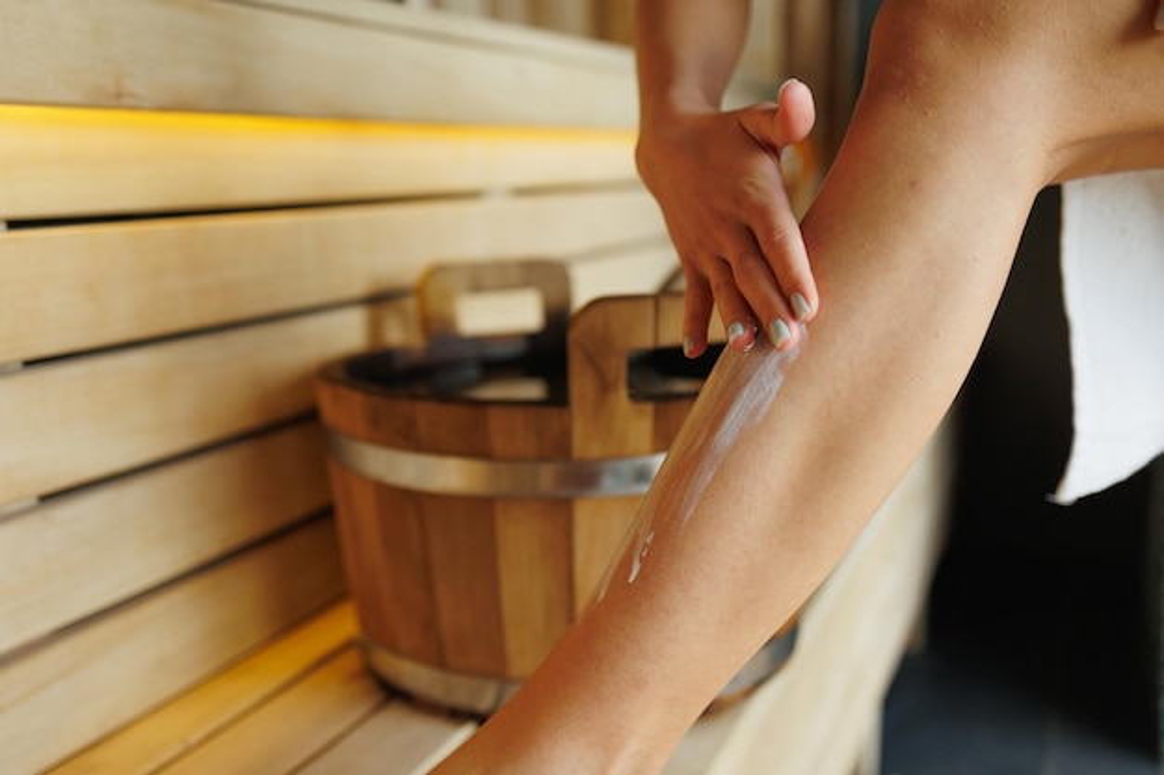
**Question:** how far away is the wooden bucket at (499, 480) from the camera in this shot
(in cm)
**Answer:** 108.2

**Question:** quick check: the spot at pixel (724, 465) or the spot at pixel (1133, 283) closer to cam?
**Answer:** spot at pixel (724, 465)

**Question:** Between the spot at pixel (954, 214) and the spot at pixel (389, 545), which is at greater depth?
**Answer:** spot at pixel (389, 545)

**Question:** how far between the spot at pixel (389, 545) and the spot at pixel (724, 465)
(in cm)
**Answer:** 34.0

